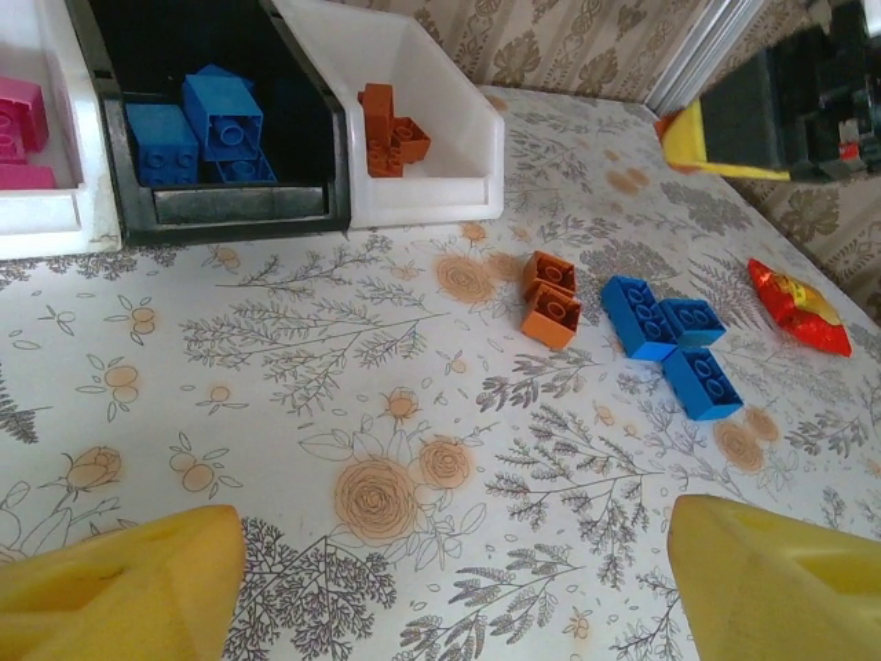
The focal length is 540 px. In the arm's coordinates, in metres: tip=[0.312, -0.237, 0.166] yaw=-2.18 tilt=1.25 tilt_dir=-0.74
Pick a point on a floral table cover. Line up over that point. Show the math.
Floral table cover: pixel (454, 489)
Going straight down, the gripper lands: below the picture
Offset right in the picture ~ 0.057 m
Offset up in the picture ~ 0.090 m
Picture right, in the arm's axes = (cos(yaw), sin(yaw)) = (cos(-2.18), sin(-2.18)) = (-0.572, -0.820)
Picture up, in the arm's axes = (-sin(yaw), cos(yaw)) = (0.820, -0.572)
Move = offset right * picture right + offset up * picture up = 0.057 * (-0.572, -0.820) + 0.090 * (0.820, -0.572) = (0.041, -0.098) m
New position = tip + move = (0.312, -0.237) + (0.041, -0.098) = (0.353, -0.335) m
Length of the move = sqrt(0.041**2 + (-0.098)**2) = 0.106 m
Lined up before the move (within 0.02 m)? 0.106 >= 0.02, so no
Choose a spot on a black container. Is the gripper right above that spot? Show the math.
Black container: pixel (142, 44)
Going straight down, the gripper lands: below the picture
Offset right in the picture ~ -0.176 m
Offset up in the picture ~ 0.329 m
Picture right, in the arm's axes = (cos(yaw), sin(yaw)) = (cos(-2.18), sin(-2.18)) = (-0.572, -0.820)
Picture up, in the arm's axes = (-sin(yaw), cos(yaw)) = (0.820, -0.572)
Move = offset right * picture right + offset up * picture up = -0.176 * (-0.572, -0.820) + 0.329 * (0.820, -0.572) = (0.370, -0.044) m
New position = tip + move = (0.312, -0.237) + (0.370, -0.044) = (0.682, -0.281) m
Length of the move = sqrt(0.370**2 + (-0.044)**2) = 0.373 m
Lined up (within 0.02 m)? 0.373 >= 0.02, so no
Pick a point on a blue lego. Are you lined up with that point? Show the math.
Blue lego: pixel (705, 391)
Going straight down, the gripper lands: below the picture
Offset right in the picture ~ 0.225 m
Offset up in the picture ~ 0.176 m
Picture right, in the arm's axes = (cos(yaw), sin(yaw)) = (cos(-2.18), sin(-2.18)) = (-0.572, -0.820)
Picture up, in the arm's axes = (-sin(yaw), cos(yaw)) = (0.820, -0.572)
Move = offset right * picture right + offset up * picture up = 0.225 * (-0.572, -0.820) + 0.176 * (0.820, -0.572) = (0.016, -0.285) m
New position = tip + move = (0.312, -0.237) + (0.016, -0.285) = (0.328, -0.522) m
Length of the move = sqrt(0.016**2 + (-0.285)**2) = 0.285 m
Lined up (within 0.02 m)? 0.285 >= 0.02, so no
